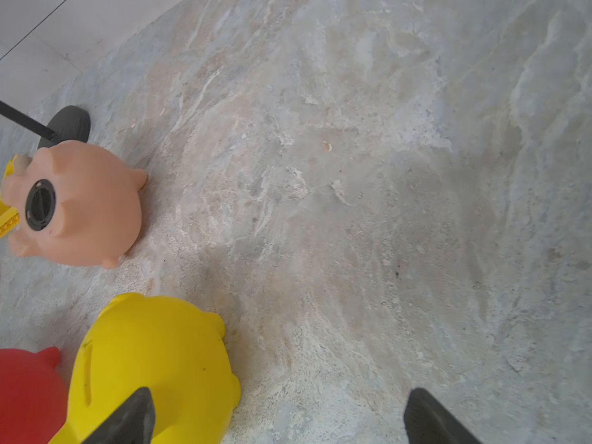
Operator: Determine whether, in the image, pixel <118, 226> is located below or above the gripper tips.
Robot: above
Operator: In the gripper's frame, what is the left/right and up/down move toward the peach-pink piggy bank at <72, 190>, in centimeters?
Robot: left: 18.3 centimetres, then up: 0.1 centimetres
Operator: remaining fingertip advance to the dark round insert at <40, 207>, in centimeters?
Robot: about 19.0 centimetres
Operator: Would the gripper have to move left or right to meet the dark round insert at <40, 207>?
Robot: left
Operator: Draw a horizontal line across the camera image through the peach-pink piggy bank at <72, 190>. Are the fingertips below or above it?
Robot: below
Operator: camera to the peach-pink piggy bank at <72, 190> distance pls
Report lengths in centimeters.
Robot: about 26.2 centimetres
